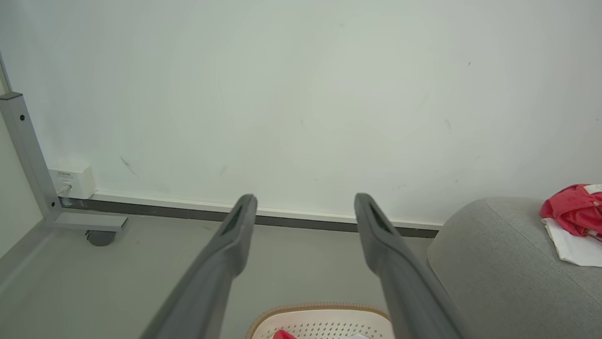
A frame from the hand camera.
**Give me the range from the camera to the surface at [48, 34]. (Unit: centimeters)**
Around 52.0 cm

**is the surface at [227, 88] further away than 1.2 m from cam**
No

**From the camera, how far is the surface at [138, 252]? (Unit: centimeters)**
Around 63.5 cm

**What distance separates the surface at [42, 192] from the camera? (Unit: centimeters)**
Around 54.6 cm

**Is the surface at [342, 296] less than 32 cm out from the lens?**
No

